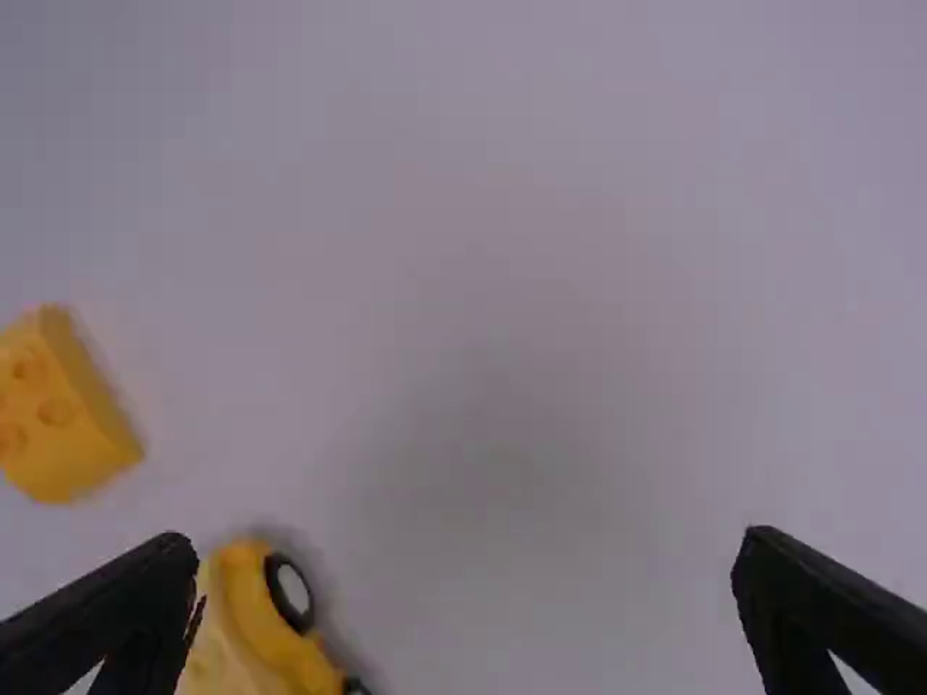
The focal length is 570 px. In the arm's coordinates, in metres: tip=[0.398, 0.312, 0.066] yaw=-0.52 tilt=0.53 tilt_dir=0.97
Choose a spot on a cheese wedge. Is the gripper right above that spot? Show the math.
Cheese wedge: pixel (60, 411)
Spot straight below the gripper: (456, 477)
Error right in the image ≈ -0.125 m
Error up in the image ≈ 0.024 m
Image right, in the arm's axes = (cos(yaw), sin(yaw)) = (cos(-0.52), sin(-0.52)) = (0.868, -0.497)
Image up, in the arm's axes = (-sin(yaw), cos(yaw)) = (0.497, 0.868)
Move = error right × image right + error up × image up = -0.125 × (0.868, -0.497) + 0.024 × (0.497, 0.868) = (-0.097, 0.083) m
New position = tip + move = (0.398, 0.312) + (-0.097, 0.083) = (0.301, 0.395) m
Distance to move = √((-0.097)² + 0.083²) = 0.128 m
Lined up (within 0.02 m)? 0.128 ≥ 0.02, so no
